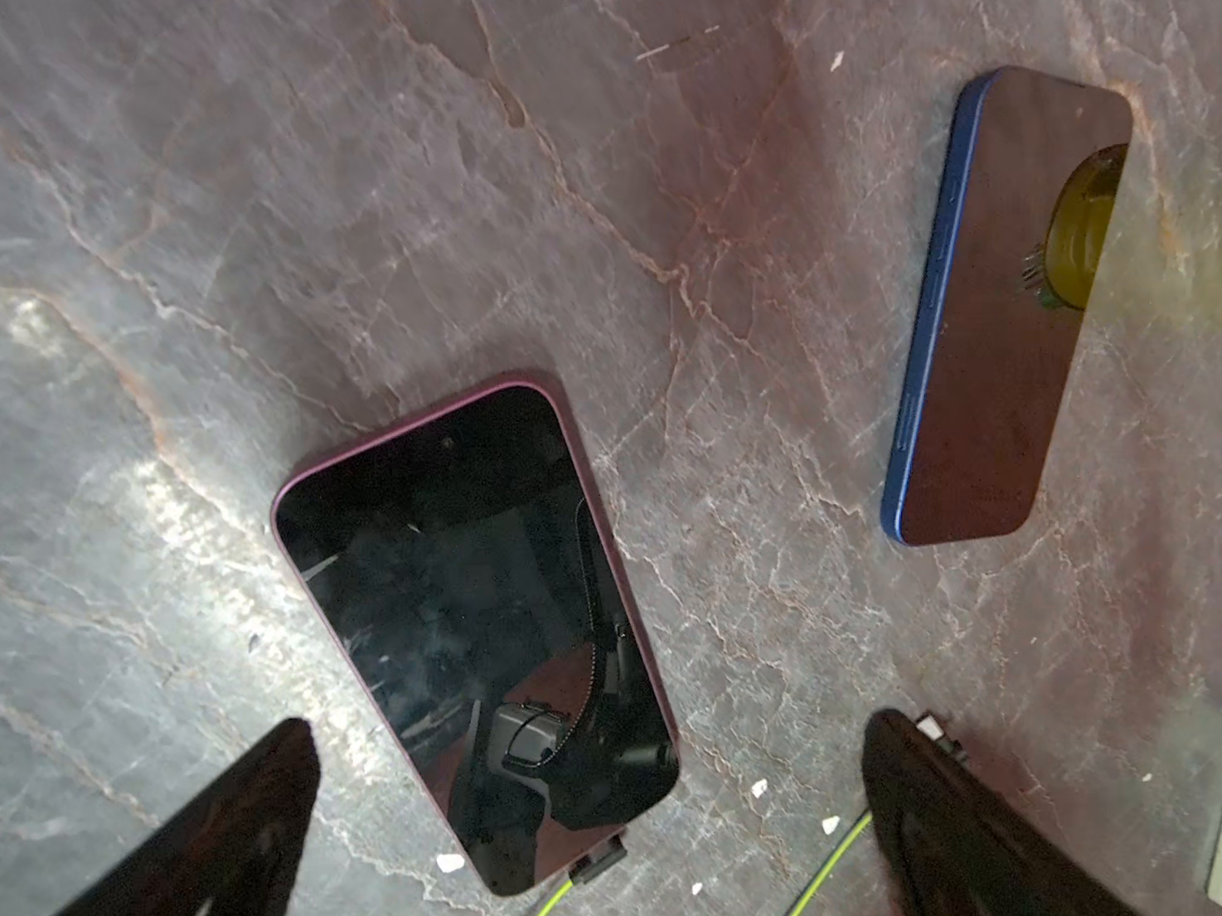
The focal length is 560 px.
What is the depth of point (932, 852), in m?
0.079
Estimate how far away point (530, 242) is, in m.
0.142
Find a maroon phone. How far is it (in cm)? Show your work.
Location: (473, 622)
Opposite edges: (375, 704), (630, 585)
Span in pixels = √((630 − 375)² + (704 − 585)²) = 281 px
Physical span ≈ 7.5 cm
Depth = focal length × physical span ÷ span in pixels = 560 × 7.5 ÷ 281 = 14.9 cm
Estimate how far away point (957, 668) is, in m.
0.239
